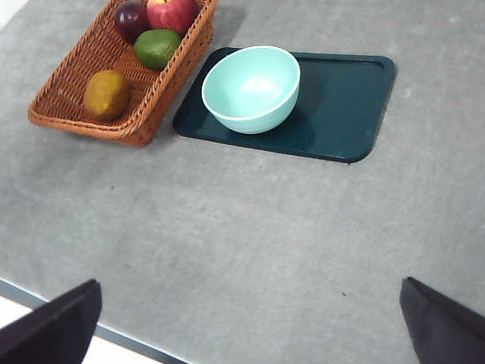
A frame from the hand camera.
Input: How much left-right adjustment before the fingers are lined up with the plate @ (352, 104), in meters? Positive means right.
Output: 0.124
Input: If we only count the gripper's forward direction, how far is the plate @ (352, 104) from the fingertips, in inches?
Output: 15.7
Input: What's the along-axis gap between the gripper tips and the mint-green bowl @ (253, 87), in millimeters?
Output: 441
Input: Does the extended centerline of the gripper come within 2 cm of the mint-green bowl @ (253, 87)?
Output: yes
